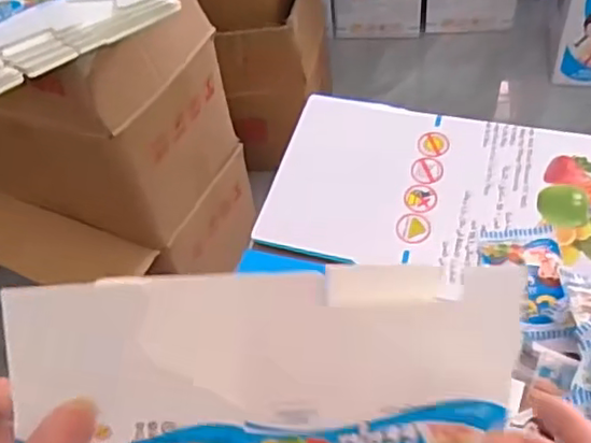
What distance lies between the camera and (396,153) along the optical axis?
65.3 cm

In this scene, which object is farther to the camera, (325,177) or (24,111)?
(24,111)

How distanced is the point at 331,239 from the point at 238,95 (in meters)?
0.691

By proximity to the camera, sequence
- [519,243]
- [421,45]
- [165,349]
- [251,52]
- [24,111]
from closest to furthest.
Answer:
[165,349], [519,243], [24,111], [251,52], [421,45]

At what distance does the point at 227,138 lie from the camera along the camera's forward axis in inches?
43.71

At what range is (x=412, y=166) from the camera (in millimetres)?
643

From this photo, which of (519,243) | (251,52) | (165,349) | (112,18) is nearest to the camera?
(165,349)

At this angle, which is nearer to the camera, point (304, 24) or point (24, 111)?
point (24, 111)

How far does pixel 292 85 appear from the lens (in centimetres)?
123.1

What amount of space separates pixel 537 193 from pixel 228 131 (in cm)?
61.1

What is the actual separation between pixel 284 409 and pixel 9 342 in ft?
0.421

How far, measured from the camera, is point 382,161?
0.647 meters

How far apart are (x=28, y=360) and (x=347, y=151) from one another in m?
0.427

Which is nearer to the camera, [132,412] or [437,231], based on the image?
[132,412]

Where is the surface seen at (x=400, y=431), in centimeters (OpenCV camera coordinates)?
(5.4, 10.7, 34.3)

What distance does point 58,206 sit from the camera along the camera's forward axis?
116.5 centimetres

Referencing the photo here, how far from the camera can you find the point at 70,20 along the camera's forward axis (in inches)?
29.52

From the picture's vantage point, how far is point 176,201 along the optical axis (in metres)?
1.020

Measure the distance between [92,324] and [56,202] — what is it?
3.018ft

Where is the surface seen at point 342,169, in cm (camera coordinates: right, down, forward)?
(4.6, -5.1, 64.5)

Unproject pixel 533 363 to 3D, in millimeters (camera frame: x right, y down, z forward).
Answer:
(173, 104, 487)

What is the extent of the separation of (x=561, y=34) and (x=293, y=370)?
1.323 metres

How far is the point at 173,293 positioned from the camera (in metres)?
0.301
